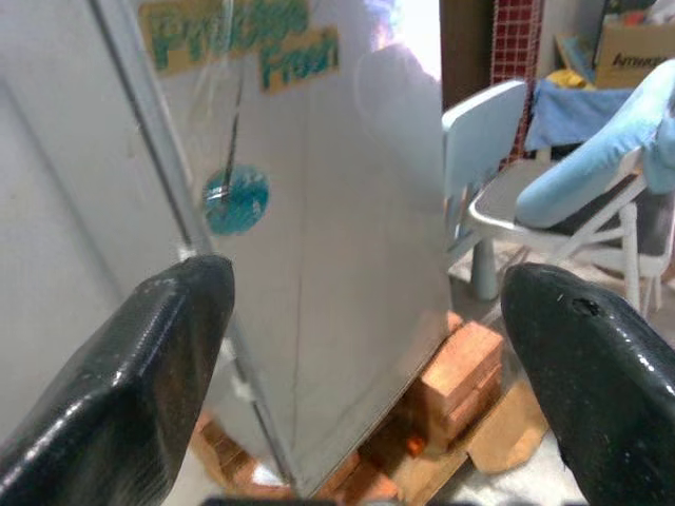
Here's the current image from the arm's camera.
Seen from the camera, point column 333, row 189 lies at a depth of 50.9 centimeters.
Point column 653, row 239 is at a depth of 77.5 centimeters.
The camera is separated from point column 276, row 99 by 41.8 centimeters.
A string stretched from point column 276, row 99 to point column 653, row 239 would measure 73.6 centimeters.
From the look of it, point column 306, row 81 is 44.0 centimeters from the camera.
